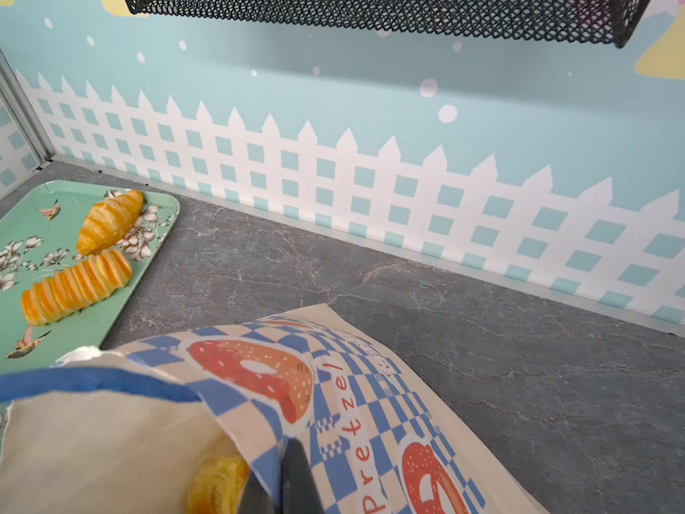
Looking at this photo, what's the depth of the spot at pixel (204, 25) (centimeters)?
roughly 47.3 centimeters
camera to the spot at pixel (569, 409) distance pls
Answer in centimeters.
roughly 45.5 centimeters
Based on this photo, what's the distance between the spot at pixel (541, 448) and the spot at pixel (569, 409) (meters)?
roughly 0.059 meters
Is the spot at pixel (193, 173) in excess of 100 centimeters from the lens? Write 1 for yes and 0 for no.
0
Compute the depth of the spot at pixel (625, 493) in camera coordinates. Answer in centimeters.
roughly 40.7 centimeters
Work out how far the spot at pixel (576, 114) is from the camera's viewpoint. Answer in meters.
roughly 0.431 meters
